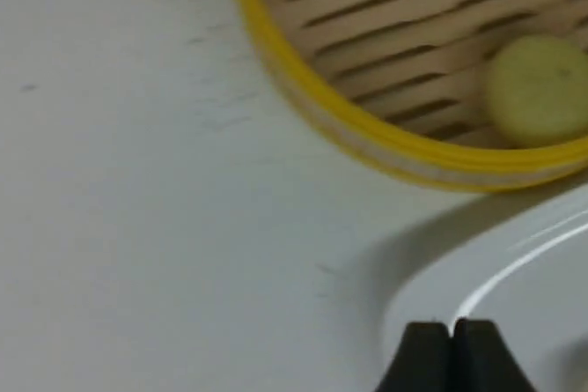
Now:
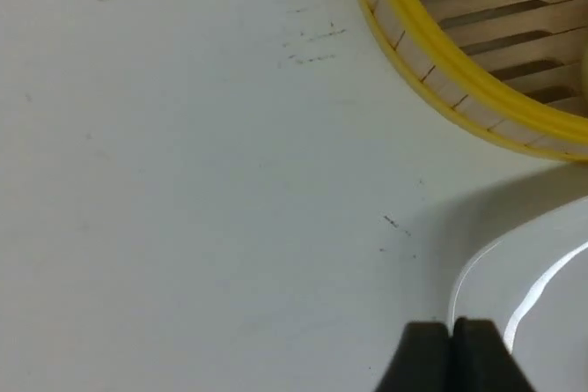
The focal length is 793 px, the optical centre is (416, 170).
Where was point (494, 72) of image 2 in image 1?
[392, 117]
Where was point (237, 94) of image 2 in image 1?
[154, 170]
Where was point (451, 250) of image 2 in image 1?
[380, 293]
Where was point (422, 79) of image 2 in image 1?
[328, 131]
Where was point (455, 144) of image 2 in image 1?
[372, 190]
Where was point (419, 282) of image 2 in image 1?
[354, 322]
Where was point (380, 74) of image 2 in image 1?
[292, 133]
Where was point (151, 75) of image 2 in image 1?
[70, 162]
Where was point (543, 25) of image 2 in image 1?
[434, 68]
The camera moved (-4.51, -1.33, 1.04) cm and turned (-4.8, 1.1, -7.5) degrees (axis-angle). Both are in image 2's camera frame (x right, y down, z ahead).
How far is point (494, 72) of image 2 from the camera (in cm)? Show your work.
Match in image 1: (392, 117)
Lens distortion: small
Corrected for the turn = (392, 117) rotated by (4.8, -1.1, 7.5) degrees = (388, 46)
Shift in x = 388 − 494 = -106 px
Pixels from centre = 388 − 416 = -28 px
Depth = (focal length × move right − pixels from centre × move ahead) / shift = (793 × (-4.51) − (-28) × 1.04) / (-106) = (-3576.43 − (-29.12)) / (-106) = -3547.31 / (-106) = 33.5 cm
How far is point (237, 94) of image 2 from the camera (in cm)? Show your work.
Match in image 1: (154, 170)
Lens distortion: small
Corrected for the turn = (154, 170) rotated by (4.8, -1.1, 7.5) degrees = (142, 68)
Shift in x = 142 − 237 = -95 px
Pixels from centre = 142 − 416 = -274 px
Depth = (focal length × move right − pixels from centre × move ahead) / shift = (793 × (-4.51) − (-274) × 1.04) / (-95) = (-3576.43 − (-284.96)) / (-95) = -3291.47 / (-95) = 34.6 cm
